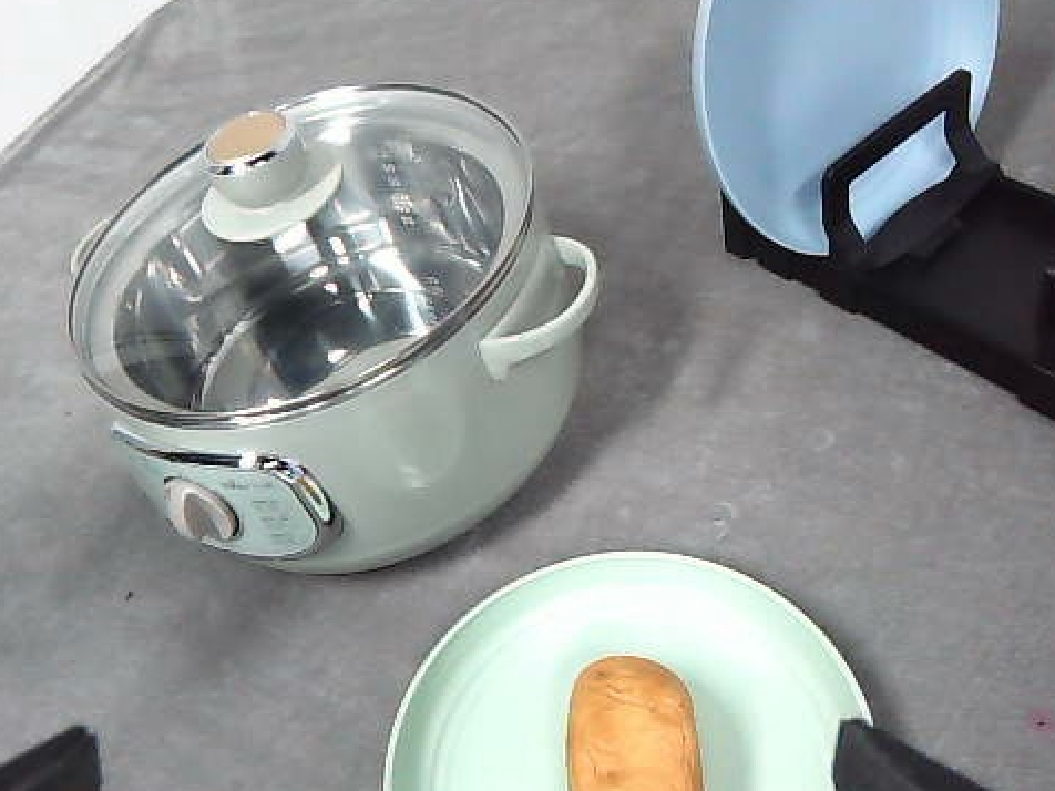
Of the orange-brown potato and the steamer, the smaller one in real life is the orange-brown potato.
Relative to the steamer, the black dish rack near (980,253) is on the right in the image.
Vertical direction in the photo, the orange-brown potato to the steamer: up.
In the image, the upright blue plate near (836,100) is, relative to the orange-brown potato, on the right.
